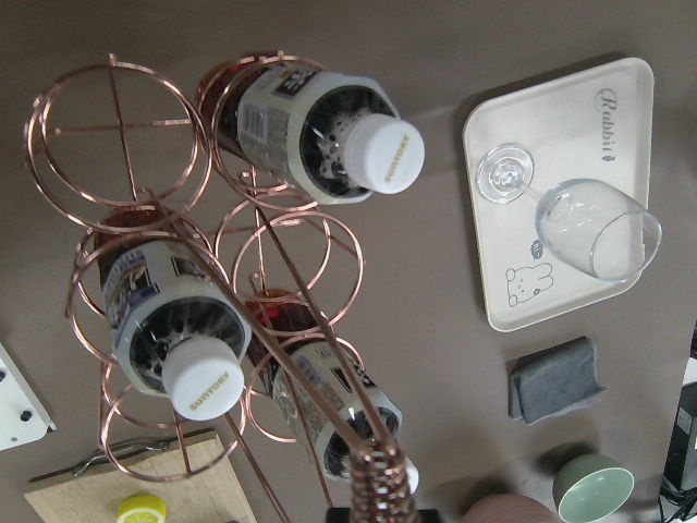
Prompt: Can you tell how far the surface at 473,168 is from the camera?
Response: Measured from the camera, the surface at 473,168 is 56.9 cm away.

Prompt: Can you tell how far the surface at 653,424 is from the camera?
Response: Measured from the camera, the surface at 653,424 is 85.8 cm away.

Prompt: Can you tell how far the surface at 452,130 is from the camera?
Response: Measured from the camera, the surface at 452,130 is 54.6 cm away.

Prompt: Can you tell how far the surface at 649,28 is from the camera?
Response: Measured from the camera, the surface at 649,28 is 54.3 cm away.

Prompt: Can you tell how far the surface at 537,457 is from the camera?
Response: Measured from the camera, the surface at 537,457 is 82.8 cm away.

